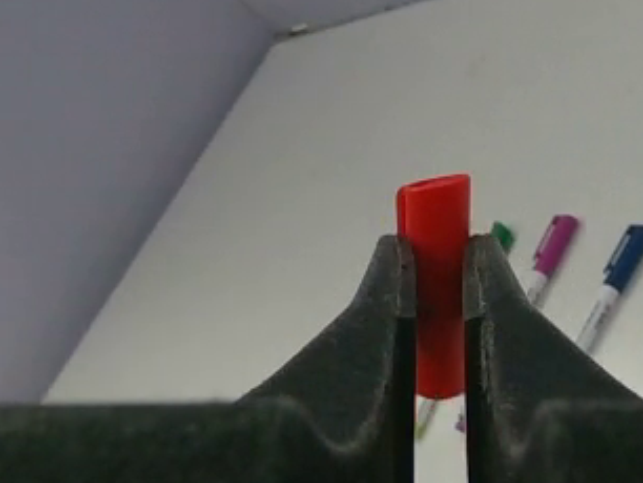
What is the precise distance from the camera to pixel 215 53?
0.99m

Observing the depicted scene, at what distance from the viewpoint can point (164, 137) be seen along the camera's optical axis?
95.0 cm

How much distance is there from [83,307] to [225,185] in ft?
0.64

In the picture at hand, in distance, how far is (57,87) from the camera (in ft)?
2.87

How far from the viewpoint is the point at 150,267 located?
85.9 centimetres

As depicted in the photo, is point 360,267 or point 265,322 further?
point 265,322

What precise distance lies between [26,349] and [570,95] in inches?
23.01

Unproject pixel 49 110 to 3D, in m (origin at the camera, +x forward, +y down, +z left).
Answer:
(0.869, -0.134, 0.271)

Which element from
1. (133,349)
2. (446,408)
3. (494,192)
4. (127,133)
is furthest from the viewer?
(127,133)

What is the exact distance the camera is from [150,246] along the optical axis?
2.914 feet

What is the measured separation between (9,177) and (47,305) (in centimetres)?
13.1

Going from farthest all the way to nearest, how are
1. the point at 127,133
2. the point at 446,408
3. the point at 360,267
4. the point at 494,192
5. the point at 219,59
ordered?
the point at 219,59 > the point at 127,133 > the point at 360,267 > the point at 494,192 > the point at 446,408

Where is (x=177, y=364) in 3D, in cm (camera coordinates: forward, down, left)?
(70.8, 9.8, 11.4)

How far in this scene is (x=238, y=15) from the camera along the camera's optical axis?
1.01 m

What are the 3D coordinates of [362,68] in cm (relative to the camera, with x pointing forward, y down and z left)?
(80.5, -17.1, -4.0)

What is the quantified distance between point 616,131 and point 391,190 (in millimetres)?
194

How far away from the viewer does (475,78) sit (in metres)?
0.66

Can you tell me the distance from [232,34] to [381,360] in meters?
0.96

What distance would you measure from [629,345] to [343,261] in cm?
26.4

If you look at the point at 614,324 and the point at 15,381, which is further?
the point at 15,381

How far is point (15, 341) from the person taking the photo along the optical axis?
2.801ft

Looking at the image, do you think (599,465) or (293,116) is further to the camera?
(293,116)

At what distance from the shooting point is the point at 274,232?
729 mm
